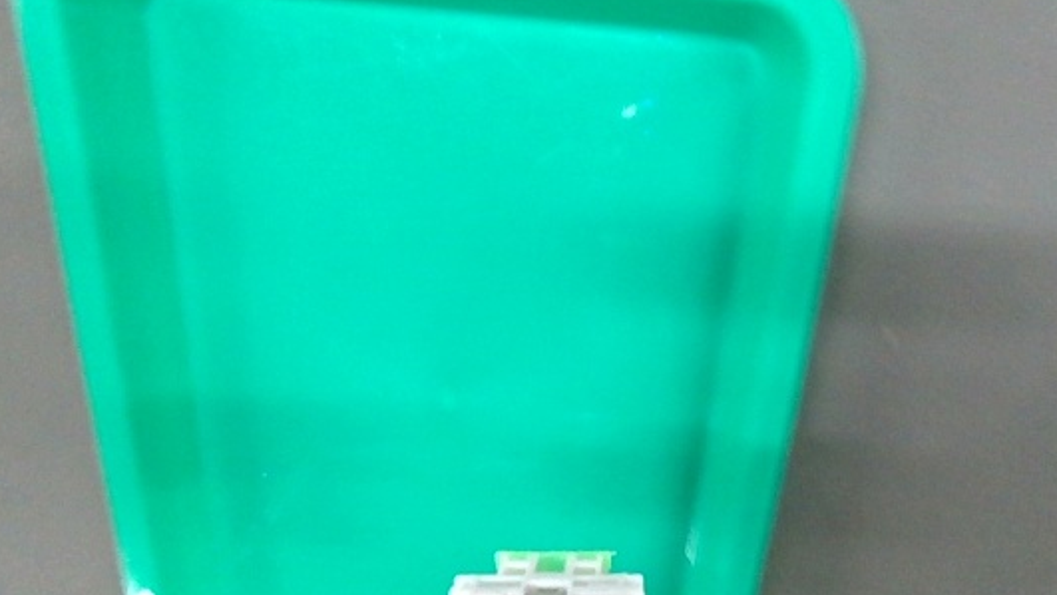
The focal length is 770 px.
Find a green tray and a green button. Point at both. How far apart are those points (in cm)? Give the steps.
Green tray: pixel (434, 269), depth: about 29.3 cm
Green button: pixel (552, 564), depth: about 15.6 cm
Offset across the image: about 9.8 cm
Depth offset = 29.3 - 15.6 = 13.7 cm
Distance = sqrt(offset across the image^2 + depth offset^2) = sqrt(9.8^2 + 13.7^2) = 16.8 cm
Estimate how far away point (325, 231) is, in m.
0.291
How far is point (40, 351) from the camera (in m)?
0.322
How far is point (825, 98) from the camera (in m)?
0.234
